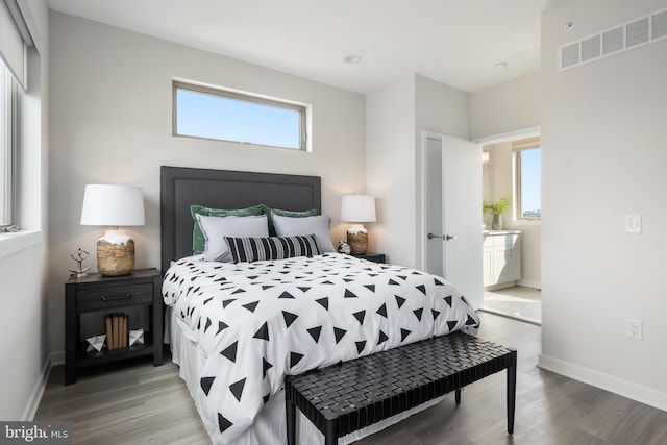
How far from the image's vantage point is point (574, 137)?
2.52 m

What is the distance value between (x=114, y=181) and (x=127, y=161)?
21 cm

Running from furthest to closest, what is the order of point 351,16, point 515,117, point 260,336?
point 515,117 > point 351,16 > point 260,336

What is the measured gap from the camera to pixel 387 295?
1889 millimetres

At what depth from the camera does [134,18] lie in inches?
110

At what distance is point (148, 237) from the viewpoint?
305 centimetres

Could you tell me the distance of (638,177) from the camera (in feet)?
7.29

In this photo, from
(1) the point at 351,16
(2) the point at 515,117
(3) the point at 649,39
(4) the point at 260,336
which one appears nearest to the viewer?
(4) the point at 260,336

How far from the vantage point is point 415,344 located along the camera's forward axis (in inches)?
74.7

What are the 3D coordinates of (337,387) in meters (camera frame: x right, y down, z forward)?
(0.02, 0.69, 1.46)

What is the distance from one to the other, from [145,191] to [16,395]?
1747 millimetres

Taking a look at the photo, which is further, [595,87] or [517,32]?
[517,32]

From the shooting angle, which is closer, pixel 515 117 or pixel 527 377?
pixel 527 377

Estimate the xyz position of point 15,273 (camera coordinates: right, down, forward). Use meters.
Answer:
(-1.55, 0.25, 1.69)

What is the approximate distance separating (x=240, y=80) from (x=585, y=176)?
3129mm

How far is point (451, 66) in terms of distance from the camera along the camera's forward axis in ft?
11.9

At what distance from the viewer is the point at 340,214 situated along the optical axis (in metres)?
4.18

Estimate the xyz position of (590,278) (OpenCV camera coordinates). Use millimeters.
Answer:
(1809, 396, 2449)

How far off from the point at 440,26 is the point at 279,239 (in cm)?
223

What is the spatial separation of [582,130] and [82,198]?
12.6 ft

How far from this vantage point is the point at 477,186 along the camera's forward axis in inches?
166

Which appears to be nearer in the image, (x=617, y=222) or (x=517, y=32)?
(x=617, y=222)

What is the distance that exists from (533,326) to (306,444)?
294cm
